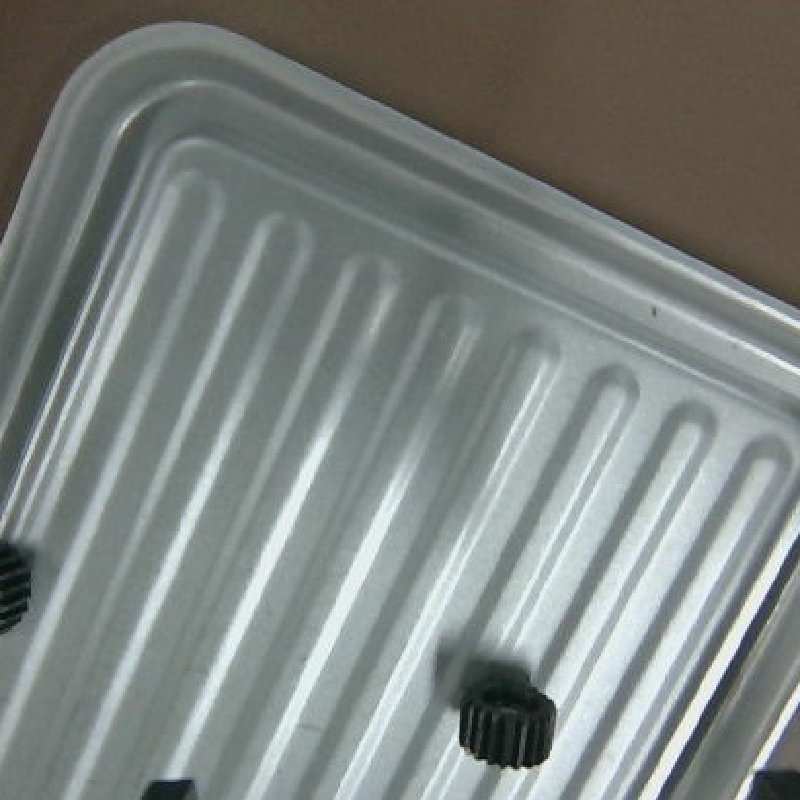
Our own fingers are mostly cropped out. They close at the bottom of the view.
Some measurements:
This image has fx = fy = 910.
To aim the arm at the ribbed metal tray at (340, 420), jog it 26 mm left and 63 mm up.
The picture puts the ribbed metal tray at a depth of 203 mm.
